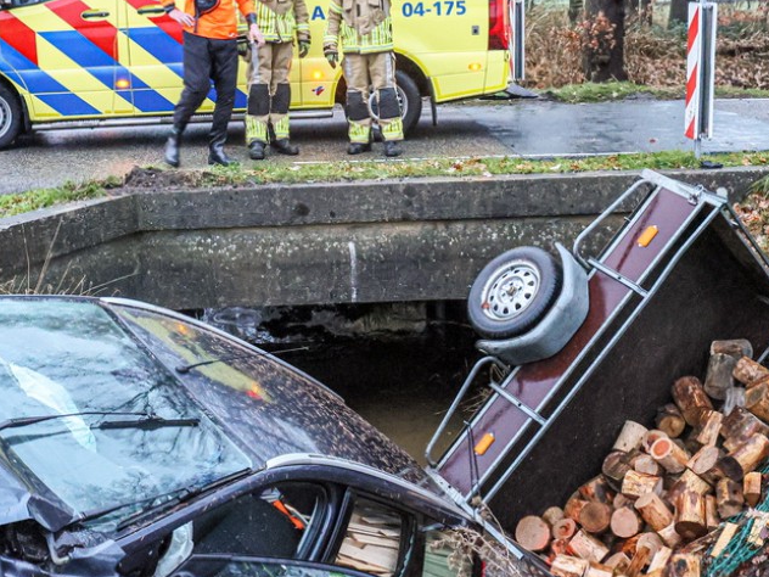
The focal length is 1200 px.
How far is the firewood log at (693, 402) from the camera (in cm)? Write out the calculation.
Edge pixels: (677, 378), (704, 423)
Actual span ≈ 31.7 cm
Span in the image = √((704 − 677)² + (423 − 378)²) = 52 px
Distance from the camera = focal length × actual span / span in the image = 1200 × 31.7 / 52 = 731.5 cm
